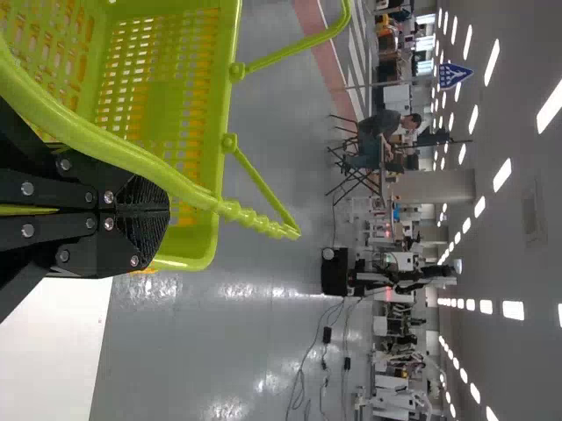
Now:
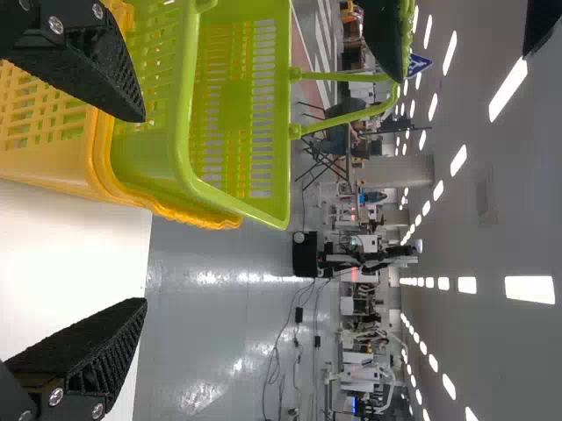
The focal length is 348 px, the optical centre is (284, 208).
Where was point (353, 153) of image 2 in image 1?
[387, 168]
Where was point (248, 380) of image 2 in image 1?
[269, 404]
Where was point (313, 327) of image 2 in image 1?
[342, 348]
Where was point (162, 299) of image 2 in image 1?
[178, 315]
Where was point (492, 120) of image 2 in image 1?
[540, 132]
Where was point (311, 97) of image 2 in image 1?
[343, 110]
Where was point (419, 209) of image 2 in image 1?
[458, 226]
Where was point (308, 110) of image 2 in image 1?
[340, 124]
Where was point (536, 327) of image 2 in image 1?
out of view
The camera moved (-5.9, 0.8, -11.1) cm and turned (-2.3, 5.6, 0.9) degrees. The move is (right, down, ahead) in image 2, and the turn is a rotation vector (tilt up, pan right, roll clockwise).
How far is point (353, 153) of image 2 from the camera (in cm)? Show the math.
Same point in image 1: (387, 168)
Lens distortion: small
With the camera's turn undone = (387, 168) rotated by (2.3, -5.6, -0.9) degrees = (351, 154)
Parallax in x = 351 − 353 = -2 px, too small to triangulate
Depth by eye ≈ 477.1 cm
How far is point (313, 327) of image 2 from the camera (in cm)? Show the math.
Same point in image 1: (342, 348)
Lens distortion: small
With the camera's turn undone = (342, 348) rotated by (2.3, -5.6, -0.9) degrees = (309, 330)
Parallax in x = 309 − 313 = -4 px, too small to triangulate
Depth by eye ≈ 564.8 cm
